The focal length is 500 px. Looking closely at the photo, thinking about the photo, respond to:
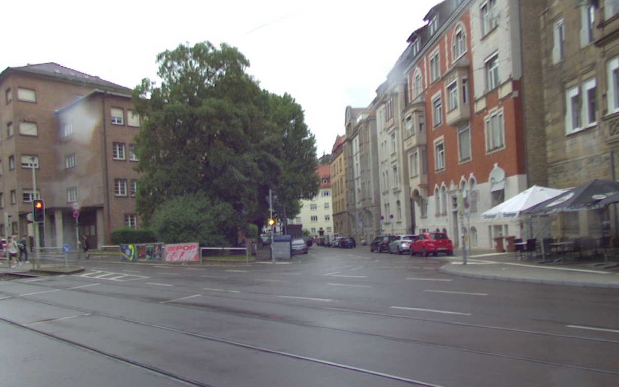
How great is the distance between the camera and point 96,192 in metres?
46.0

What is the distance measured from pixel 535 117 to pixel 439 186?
1245 cm

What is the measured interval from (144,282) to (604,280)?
1260 cm

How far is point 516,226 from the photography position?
2950 centimetres

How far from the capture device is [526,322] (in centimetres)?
735

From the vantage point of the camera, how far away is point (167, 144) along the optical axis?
115 ft

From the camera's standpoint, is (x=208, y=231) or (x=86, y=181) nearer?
(x=208, y=231)

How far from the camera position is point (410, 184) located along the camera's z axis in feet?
154

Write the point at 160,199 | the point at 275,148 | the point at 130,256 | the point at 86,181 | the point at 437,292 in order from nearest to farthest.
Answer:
the point at 437,292 < the point at 130,256 < the point at 160,199 < the point at 275,148 < the point at 86,181

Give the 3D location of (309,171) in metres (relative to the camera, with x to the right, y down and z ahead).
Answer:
(-0.13, -2.78, 65.99)

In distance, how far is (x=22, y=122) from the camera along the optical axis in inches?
1935

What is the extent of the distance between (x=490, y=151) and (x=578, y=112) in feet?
21.9

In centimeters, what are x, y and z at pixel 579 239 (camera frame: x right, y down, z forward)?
(1069, 180, 2088)

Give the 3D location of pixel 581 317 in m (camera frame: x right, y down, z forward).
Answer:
(4.14, 1.85, 7.93)

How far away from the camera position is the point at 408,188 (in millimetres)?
51332

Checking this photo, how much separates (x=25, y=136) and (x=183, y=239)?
2952 cm

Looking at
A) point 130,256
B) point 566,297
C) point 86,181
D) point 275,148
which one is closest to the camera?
point 566,297

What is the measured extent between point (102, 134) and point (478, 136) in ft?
106

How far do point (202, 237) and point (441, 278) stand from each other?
61.2 ft

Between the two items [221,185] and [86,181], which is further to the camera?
[86,181]

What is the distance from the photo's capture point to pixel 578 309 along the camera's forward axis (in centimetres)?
878

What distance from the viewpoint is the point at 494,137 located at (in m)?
32.2
